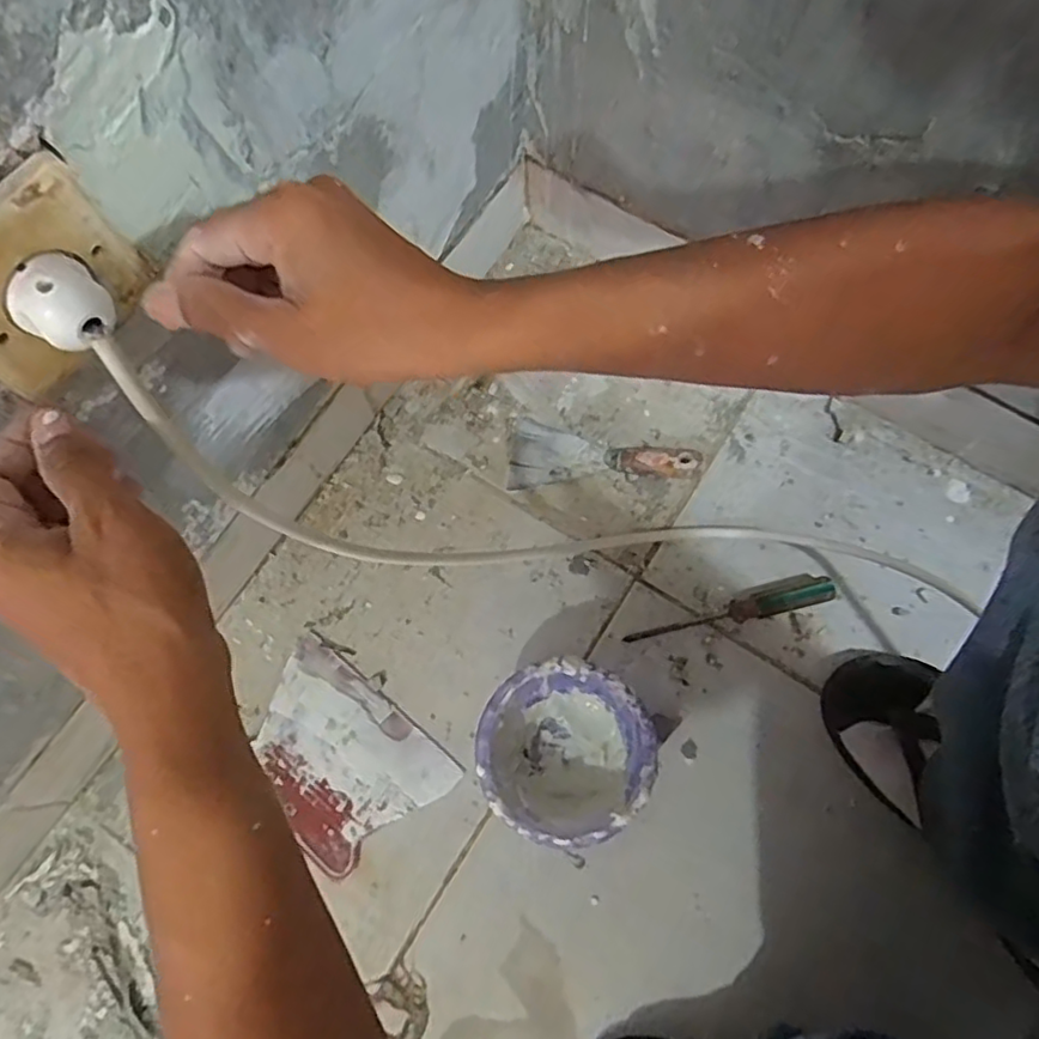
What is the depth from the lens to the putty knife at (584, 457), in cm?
64.4
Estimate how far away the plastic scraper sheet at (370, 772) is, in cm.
57.2
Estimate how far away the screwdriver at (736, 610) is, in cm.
59.8
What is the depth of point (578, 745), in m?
0.52
